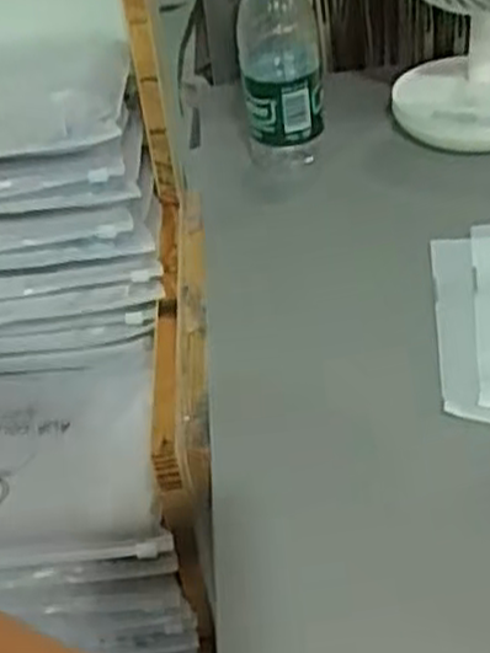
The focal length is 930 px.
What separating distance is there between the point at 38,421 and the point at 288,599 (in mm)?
206

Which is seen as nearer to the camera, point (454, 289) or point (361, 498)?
point (361, 498)

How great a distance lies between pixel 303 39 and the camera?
2.266ft

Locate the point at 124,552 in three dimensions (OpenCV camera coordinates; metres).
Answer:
(-0.071, 0.135, 0.547)

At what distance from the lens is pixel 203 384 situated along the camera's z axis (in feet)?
1.879

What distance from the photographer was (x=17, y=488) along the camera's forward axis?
575 millimetres

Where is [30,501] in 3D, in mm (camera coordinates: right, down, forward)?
(-132, 108, 571)

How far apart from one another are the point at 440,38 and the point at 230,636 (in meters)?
0.640

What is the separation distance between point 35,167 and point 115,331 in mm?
133

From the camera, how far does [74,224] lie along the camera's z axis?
60.4 cm

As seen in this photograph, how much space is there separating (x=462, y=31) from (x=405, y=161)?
0.684 ft

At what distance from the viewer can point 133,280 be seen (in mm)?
626

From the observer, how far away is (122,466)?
1.909ft

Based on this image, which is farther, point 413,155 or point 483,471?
point 413,155

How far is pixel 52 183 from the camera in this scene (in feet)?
1.915

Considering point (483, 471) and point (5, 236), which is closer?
point (483, 471)

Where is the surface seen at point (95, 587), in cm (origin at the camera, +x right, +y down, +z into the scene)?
(-9.2, 16.1, 56.7)

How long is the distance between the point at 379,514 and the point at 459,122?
348 millimetres

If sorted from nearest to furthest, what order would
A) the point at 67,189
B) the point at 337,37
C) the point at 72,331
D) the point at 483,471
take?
the point at 483,471
the point at 67,189
the point at 72,331
the point at 337,37

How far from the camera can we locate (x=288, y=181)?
0.751 meters

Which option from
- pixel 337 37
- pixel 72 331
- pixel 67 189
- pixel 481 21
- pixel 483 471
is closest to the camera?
pixel 483 471

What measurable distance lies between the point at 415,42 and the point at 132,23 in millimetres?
399

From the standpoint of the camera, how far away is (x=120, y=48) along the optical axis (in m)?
0.687
